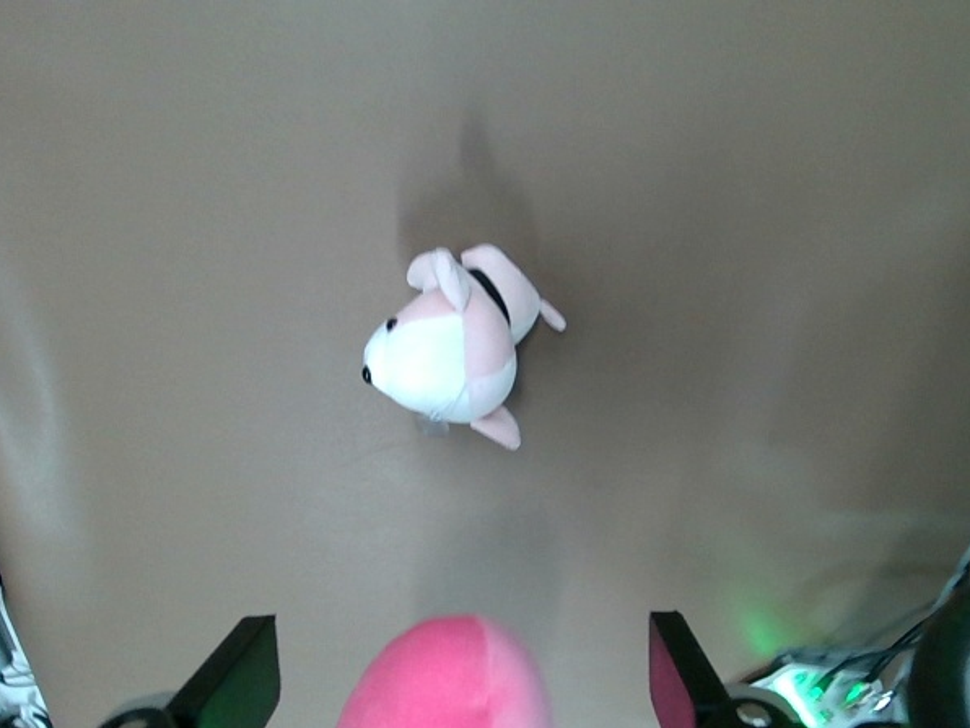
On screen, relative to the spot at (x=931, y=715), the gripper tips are higher.
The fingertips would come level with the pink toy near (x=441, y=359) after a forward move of 11.2 in.
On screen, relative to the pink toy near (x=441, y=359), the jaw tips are lower.
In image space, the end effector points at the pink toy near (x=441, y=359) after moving up.
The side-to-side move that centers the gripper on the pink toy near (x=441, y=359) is 1.2 in to the left.
